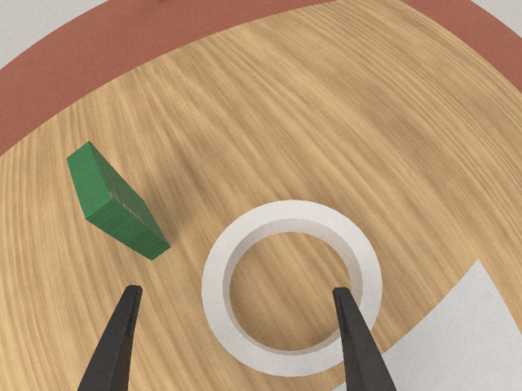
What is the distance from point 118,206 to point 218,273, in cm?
Approximately 6 cm
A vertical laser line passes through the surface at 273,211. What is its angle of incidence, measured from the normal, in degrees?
Approximately 0 degrees
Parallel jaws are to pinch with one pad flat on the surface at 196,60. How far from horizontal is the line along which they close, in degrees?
Approximately 90 degrees
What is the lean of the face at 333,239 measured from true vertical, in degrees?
Approximately 0 degrees
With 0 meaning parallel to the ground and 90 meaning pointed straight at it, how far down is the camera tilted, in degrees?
Approximately 63 degrees
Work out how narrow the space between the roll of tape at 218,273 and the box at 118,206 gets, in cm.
Approximately 3 cm
